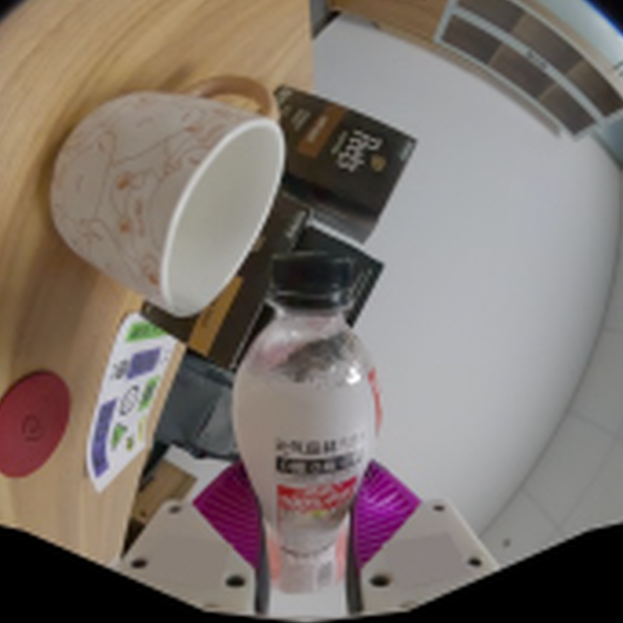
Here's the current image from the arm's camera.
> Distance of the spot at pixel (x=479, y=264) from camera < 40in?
no
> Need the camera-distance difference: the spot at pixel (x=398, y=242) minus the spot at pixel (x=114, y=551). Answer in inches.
44
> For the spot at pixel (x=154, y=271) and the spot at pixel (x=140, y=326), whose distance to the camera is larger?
spot at pixel (x=140, y=326)
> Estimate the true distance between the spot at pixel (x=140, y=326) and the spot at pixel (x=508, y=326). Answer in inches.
68
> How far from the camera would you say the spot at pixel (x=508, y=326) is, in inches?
59
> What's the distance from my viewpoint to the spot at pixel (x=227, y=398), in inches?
40
